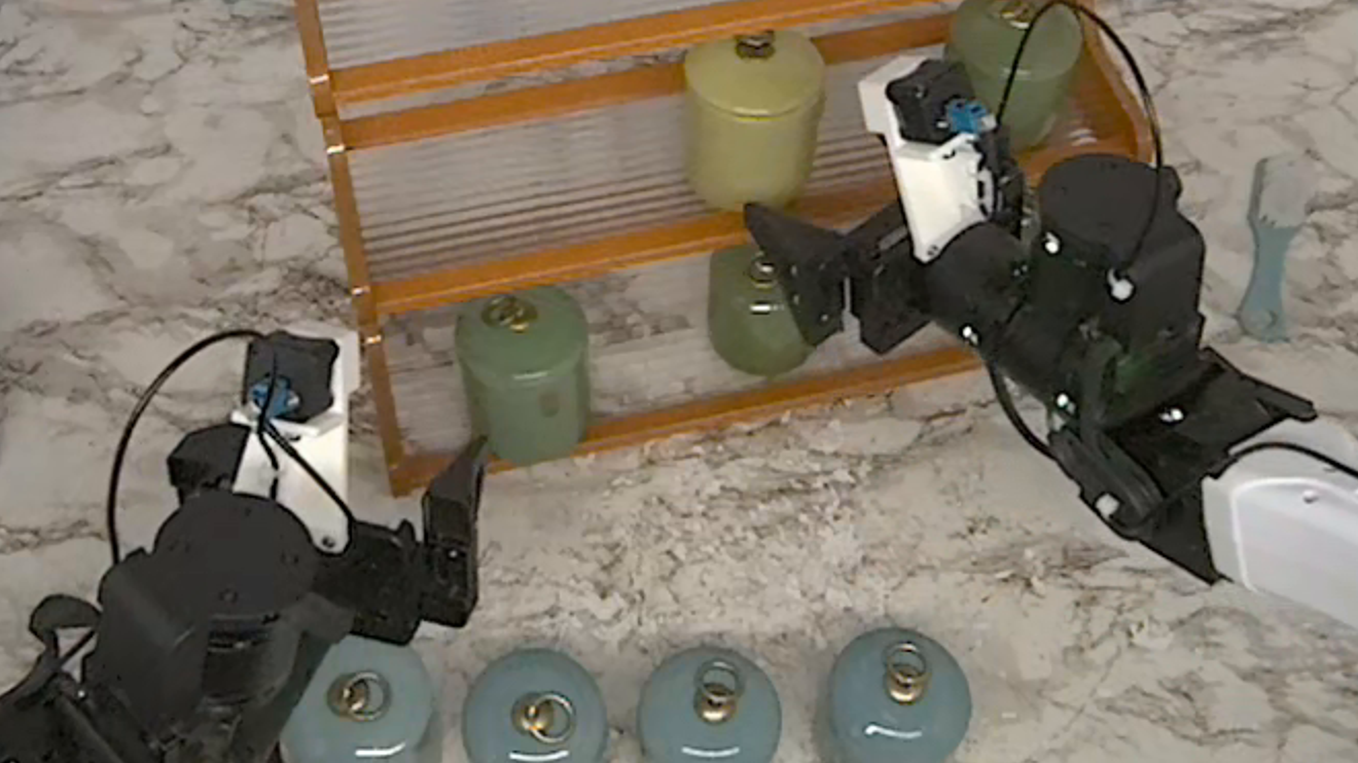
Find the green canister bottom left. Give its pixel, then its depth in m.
(527, 350), 0.922 m
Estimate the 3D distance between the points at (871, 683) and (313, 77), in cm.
42.9
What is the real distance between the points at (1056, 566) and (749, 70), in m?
0.363
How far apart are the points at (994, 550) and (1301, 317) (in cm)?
29.0
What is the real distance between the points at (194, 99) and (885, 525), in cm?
60.5
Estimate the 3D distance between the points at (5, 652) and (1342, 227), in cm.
93.6
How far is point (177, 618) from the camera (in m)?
0.523
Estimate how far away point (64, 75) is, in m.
1.208
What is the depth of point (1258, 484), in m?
0.599
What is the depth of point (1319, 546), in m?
0.574
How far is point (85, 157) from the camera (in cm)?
115.1
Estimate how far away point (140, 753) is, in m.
0.551
